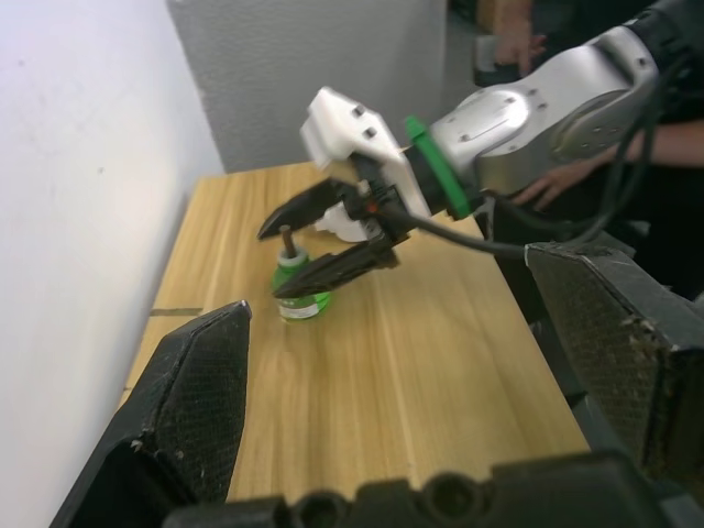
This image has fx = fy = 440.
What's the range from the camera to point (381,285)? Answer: It's about 0.352 meters away.
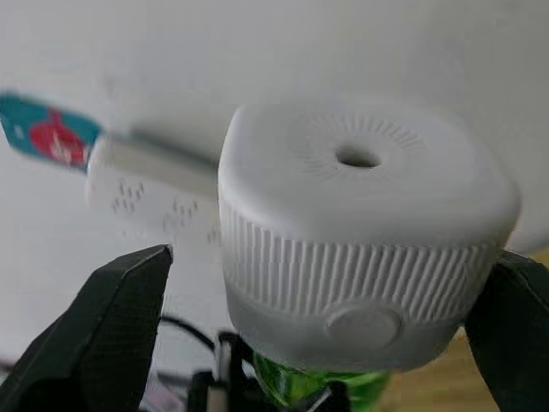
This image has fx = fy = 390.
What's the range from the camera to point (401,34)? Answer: It's about 0.215 meters away.
